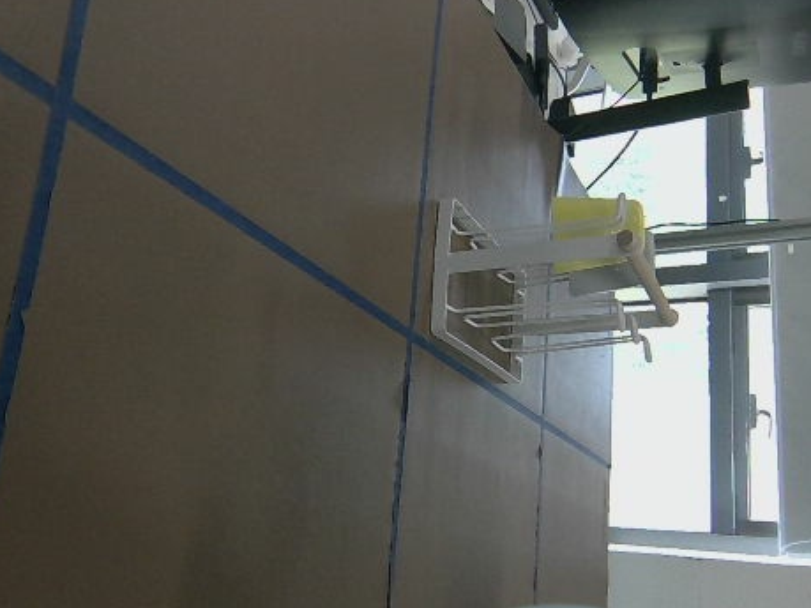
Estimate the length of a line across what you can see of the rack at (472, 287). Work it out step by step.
Physical span ≈ 21.2 cm
Edges: (433, 291), (660, 287)
Apparent span = √((660 − 433)² + (291 − 287)²) = 227 px
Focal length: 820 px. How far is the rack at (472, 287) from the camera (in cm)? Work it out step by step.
Distance = focal length × physical span / apparent span = 820 × 21.2 / 227 = 76.6 cm
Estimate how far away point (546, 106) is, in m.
1.344
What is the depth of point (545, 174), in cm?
108.5
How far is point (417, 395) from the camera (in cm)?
72.0
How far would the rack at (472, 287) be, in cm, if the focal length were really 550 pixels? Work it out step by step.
Distance = focal length × physical span / apparent span = 550 × 21.2 / 227 = 51.4 cm
